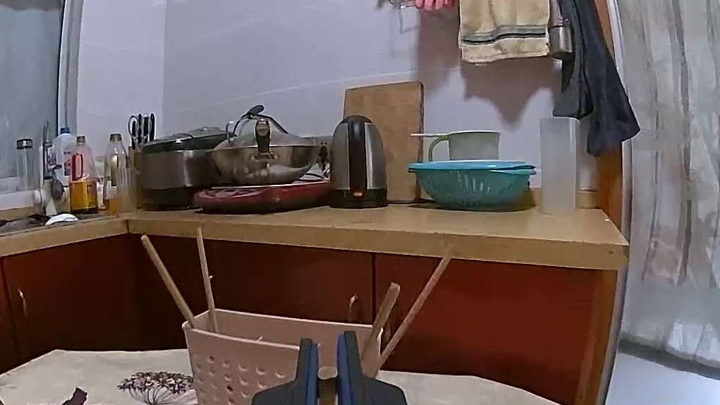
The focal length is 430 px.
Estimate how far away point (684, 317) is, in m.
1.008
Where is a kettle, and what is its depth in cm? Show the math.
Position in the image: (358, 180)
Opposite edges: (330, 161), (385, 161)
Size in the image = 385 - 330 = 55 px
Actual size: about 13.7 cm
Depth = focal length * actual size / size in the image = 430 * 13.7 / 55 = 107.1 cm
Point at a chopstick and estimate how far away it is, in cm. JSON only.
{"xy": [171, 285], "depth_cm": 37.5}
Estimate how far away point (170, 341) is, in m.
1.085
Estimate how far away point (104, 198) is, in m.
1.326
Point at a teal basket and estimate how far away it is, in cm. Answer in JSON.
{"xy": [453, 183], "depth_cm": 93.6}
